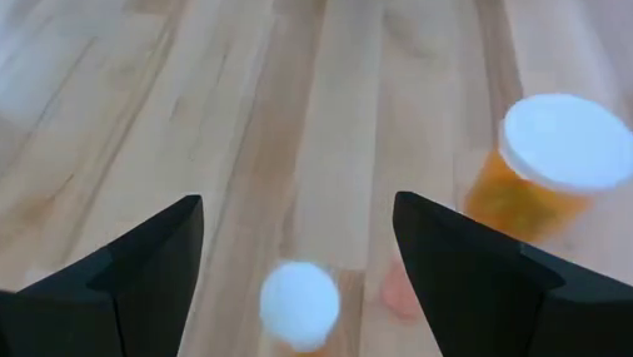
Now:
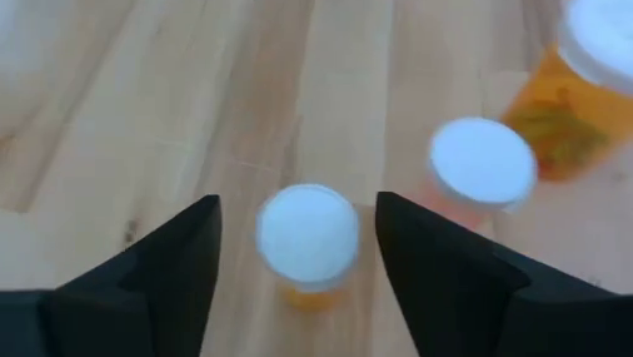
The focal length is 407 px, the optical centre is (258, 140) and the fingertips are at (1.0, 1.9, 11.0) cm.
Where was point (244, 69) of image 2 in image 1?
[250, 143]
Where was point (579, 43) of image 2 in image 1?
[512, 147]
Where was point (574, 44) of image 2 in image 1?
[509, 147]
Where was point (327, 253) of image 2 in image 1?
[316, 315]
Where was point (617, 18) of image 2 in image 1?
[542, 126]
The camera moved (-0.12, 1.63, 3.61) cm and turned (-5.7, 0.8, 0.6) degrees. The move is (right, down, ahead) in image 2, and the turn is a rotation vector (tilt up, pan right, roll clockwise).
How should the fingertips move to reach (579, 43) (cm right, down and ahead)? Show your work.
In image 1: (512, 147)
Lens distortion: small
With the camera's turn undone = (512, 147) rotated by (5.7, -0.8, -0.6) degrees = (505, 104)
Parallax in x = 505 - 579 = -74 px
Pixels from centre = 505 - 258 = 247 px
Depth = (focal length * move right - pixels from centre * move ahead) / parallax = (407 * (-0.12) - 247 * 3.61) / (-74) = (-48.84 - 891.67) / (-74) = -940.51 / (-74) = 12.7 cm
Right of the camera: about 10.2 cm
Down from the camera: about -3.1 cm
Offset = (right, down, depth) - fingertips = (10.2, -3.1, 12.7) - (1.0, 1.9, 11.0) = (9.2, -5.0, 1.7) cm
Would the fingertips close on that exact spot? no
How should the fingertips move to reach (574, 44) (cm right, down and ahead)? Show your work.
In image 1: (509, 147)
Lens distortion: small
With the camera's turn undone = (509, 147) rotated by (5.7, -0.8, -0.6) degrees = (502, 104)
Parallax in x = 502 - 574 = -72 px
Pixels from centre = 502 - 258 = 244 px
Depth = (focal length * move right - pixels from centre * move ahead) / parallax = (407 * (-0.12) - 244 * 3.61) / (-72) = (-48.84 - 880.84) / (-72) = -929.68 / (-72) = 12.9 cm
Right of the camera: about 10.2 cm
Down from the camera: about -3.1 cm
Offset = (right, down, depth) - fingertips = (10.2, -3.1, 12.9) - (1.0, 1.9, 11.0) = (9.2, -5.0, 1.9) cm
Would the fingertips close on that exact spot? no
